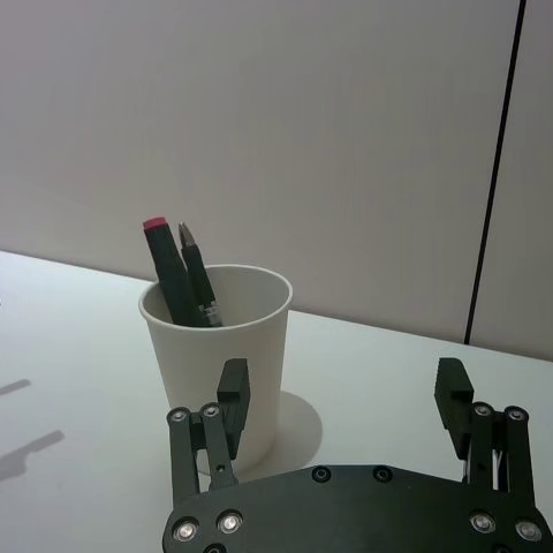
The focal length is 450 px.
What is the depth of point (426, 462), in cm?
29.5
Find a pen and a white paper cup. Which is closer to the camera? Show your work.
Pen: at (175, 282), depth: about 27.1 cm
White paper cup: at (255, 294), depth: about 30.2 cm
Depths: 27.1 < 30.2
Closer to the camera: pen
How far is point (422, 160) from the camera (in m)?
0.386
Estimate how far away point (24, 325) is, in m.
0.449
